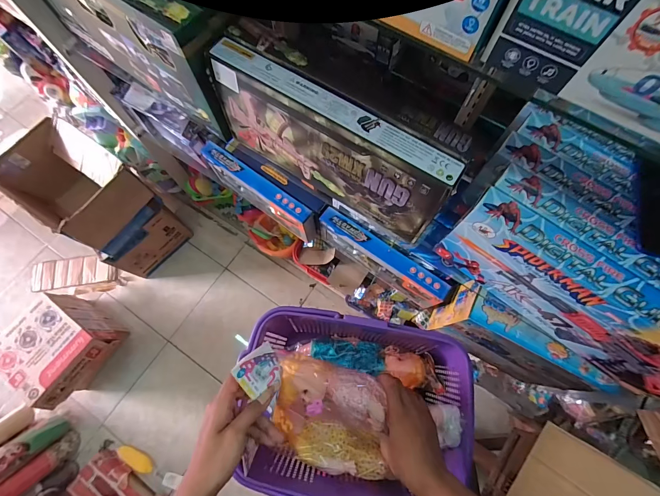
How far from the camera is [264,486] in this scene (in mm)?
495

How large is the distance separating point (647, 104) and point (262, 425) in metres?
0.50

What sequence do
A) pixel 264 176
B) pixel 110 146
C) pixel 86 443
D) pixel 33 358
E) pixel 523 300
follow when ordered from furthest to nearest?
1. pixel 110 146
2. pixel 86 443
3. pixel 33 358
4. pixel 264 176
5. pixel 523 300

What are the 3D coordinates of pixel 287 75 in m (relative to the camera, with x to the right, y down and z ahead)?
(-0.065, -0.264, 0.490)

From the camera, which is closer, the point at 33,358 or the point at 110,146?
the point at 33,358

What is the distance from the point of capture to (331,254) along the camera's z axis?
3.735ft

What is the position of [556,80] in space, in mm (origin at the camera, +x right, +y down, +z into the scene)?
(163, -120, 229)

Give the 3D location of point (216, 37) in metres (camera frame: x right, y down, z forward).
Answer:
(-0.181, -0.334, 0.508)

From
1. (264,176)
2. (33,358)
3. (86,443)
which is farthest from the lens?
(86,443)

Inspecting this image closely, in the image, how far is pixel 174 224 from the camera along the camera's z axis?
137.5 cm

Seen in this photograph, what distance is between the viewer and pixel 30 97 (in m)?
1.57

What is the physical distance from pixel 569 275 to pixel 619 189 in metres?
0.15

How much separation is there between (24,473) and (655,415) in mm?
1691

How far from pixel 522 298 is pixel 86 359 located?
132.8cm

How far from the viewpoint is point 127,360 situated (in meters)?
1.35

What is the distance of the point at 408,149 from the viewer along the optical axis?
0.45m

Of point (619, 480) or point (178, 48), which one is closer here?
point (619, 480)

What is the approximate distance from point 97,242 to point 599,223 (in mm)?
1302

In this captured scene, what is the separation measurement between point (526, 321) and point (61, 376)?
1.38m

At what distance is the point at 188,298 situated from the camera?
144.1cm

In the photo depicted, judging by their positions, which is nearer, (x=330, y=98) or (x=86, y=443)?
(x=330, y=98)

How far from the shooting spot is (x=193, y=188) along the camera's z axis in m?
1.31

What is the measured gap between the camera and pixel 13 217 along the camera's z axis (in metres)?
1.49
